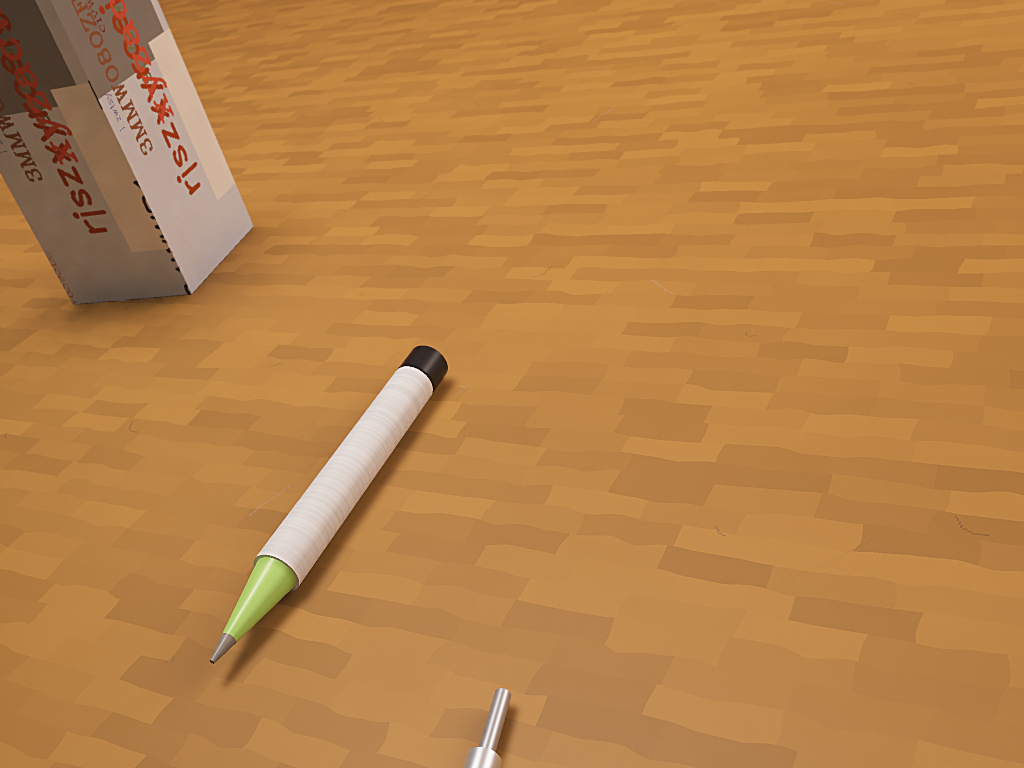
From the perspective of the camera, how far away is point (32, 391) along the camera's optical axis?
451 millimetres

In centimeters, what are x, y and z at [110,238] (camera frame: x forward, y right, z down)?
(48.2, -17.9, -6.5)

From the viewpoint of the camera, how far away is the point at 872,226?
391 mm

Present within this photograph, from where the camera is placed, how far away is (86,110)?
0.443 meters

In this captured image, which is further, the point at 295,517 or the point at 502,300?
the point at 502,300

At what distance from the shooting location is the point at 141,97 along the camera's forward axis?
0.463m

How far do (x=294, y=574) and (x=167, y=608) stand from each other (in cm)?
4.4

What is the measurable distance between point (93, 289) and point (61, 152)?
0.070 meters

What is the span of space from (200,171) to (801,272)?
279 millimetres

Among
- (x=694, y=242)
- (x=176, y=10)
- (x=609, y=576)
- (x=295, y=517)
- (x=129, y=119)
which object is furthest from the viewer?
(x=176, y=10)

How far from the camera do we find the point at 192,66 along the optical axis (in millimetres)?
839

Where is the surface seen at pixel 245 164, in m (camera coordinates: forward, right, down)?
(0.619, -0.152, -0.126)

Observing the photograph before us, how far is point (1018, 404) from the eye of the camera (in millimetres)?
295

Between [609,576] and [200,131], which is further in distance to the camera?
[200,131]

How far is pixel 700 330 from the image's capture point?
364mm

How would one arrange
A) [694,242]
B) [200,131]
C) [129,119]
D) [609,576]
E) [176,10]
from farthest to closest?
[176,10] → [200,131] → [129,119] → [694,242] → [609,576]

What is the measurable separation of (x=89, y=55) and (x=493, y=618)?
297 millimetres

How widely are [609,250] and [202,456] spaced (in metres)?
0.173

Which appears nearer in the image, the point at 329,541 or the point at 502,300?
the point at 329,541

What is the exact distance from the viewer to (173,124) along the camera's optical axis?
0.482 metres

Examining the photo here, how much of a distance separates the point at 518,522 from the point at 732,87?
309mm

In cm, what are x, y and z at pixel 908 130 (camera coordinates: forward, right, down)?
(44.6, 16.3, -10.4)

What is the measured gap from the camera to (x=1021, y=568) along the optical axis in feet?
0.820
